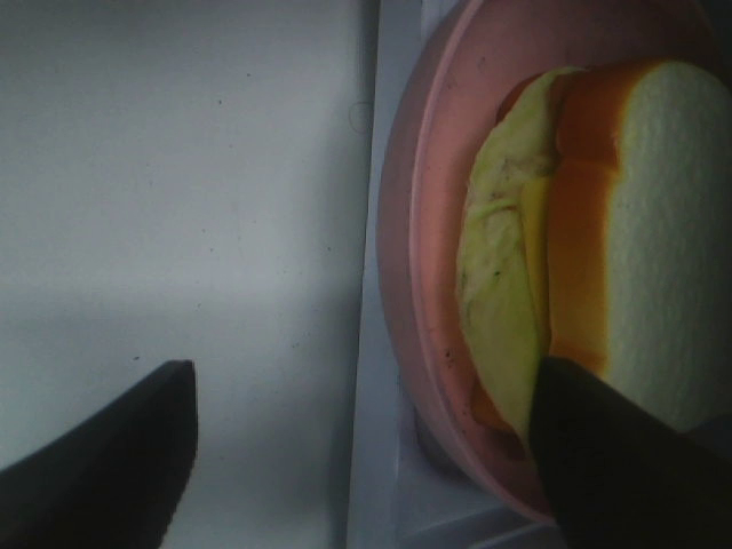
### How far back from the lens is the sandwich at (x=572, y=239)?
About 200 millimeters.

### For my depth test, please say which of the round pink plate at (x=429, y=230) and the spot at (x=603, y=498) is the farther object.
The round pink plate at (x=429, y=230).

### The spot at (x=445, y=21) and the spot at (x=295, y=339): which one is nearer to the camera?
The spot at (x=445, y=21).

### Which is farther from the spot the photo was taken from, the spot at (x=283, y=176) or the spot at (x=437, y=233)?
The spot at (x=283, y=176).

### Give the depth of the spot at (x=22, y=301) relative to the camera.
About 186 millimeters.

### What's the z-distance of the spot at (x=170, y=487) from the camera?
About 104 millimeters.

